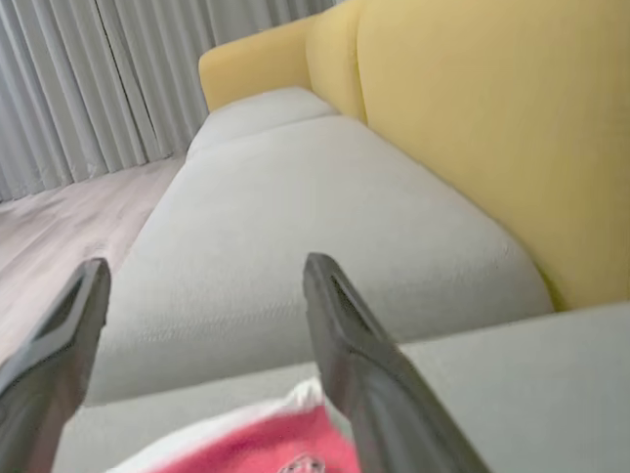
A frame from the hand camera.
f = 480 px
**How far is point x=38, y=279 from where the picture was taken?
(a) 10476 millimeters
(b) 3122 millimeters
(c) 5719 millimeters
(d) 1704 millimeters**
(d) 1704 millimeters

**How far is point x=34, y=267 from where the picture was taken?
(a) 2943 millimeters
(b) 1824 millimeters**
(b) 1824 millimeters

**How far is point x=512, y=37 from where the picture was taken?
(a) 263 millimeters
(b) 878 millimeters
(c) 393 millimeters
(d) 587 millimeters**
(d) 587 millimeters

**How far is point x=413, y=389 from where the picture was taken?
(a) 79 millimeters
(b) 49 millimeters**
(a) 79 millimeters

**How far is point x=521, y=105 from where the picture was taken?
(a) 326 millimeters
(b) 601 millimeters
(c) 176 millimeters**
(b) 601 millimeters

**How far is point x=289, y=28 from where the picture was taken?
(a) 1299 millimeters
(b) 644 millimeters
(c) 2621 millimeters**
(c) 2621 millimeters

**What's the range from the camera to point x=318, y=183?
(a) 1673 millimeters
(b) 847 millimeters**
(b) 847 millimeters

